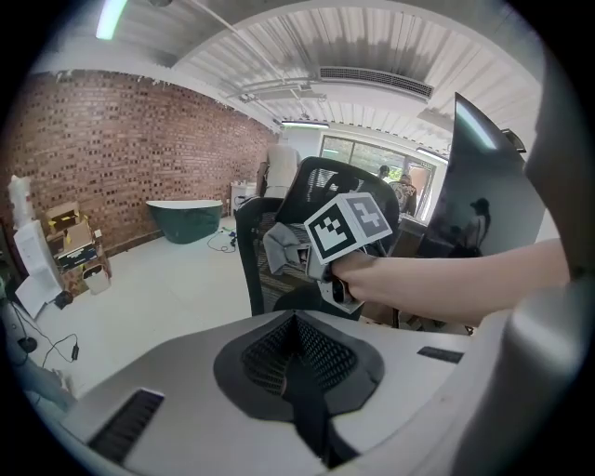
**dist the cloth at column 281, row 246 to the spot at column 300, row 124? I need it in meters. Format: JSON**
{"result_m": 3.242}

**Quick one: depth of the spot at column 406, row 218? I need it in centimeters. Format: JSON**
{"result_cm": 62.0}

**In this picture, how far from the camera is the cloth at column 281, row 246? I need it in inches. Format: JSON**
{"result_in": 12.2}

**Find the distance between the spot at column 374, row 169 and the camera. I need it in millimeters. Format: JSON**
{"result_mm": 2832}

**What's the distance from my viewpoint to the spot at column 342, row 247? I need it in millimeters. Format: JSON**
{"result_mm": 156}

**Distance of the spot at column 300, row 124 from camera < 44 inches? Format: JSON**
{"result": false}

